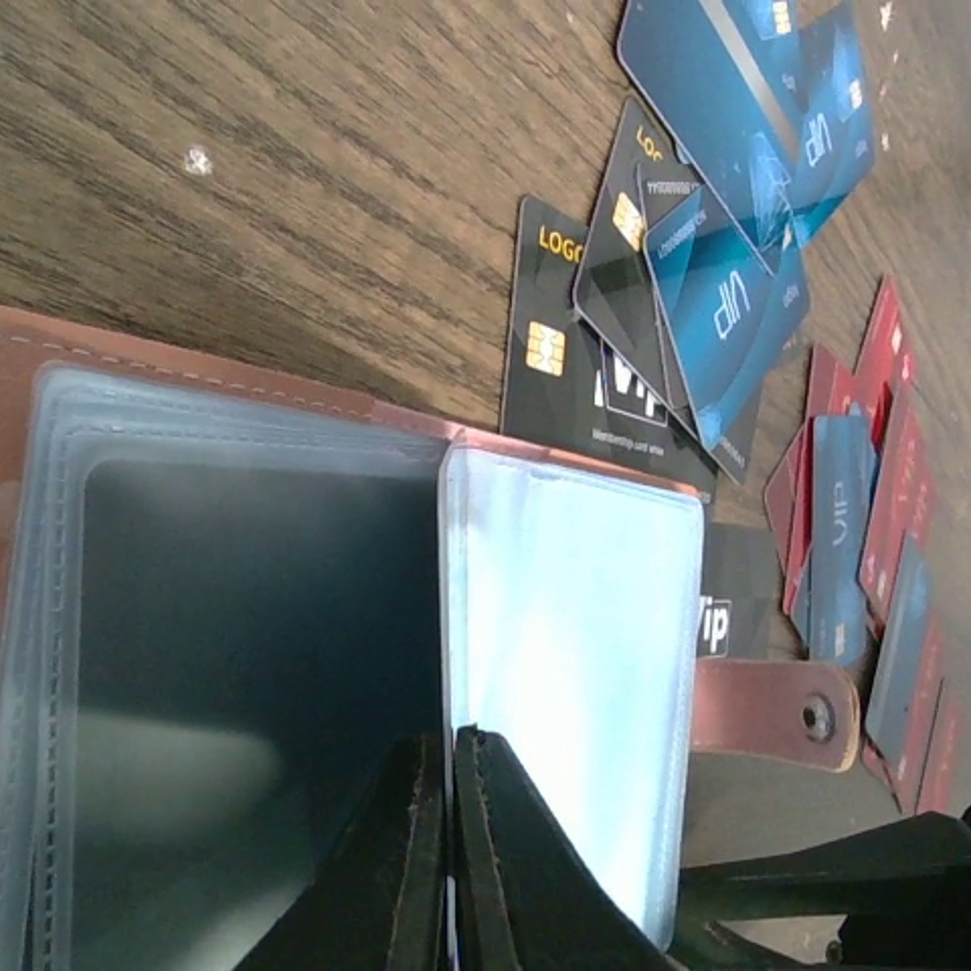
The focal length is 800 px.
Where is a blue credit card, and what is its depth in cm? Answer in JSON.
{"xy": [731, 314], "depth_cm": 19.8}
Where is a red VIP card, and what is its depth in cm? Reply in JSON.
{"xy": [885, 369], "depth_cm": 29.9}
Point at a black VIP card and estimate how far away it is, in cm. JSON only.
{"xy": [573, 399], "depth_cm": 15.5}
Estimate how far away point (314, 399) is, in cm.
11.0
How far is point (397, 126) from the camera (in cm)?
12.1
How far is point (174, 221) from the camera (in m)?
0.096
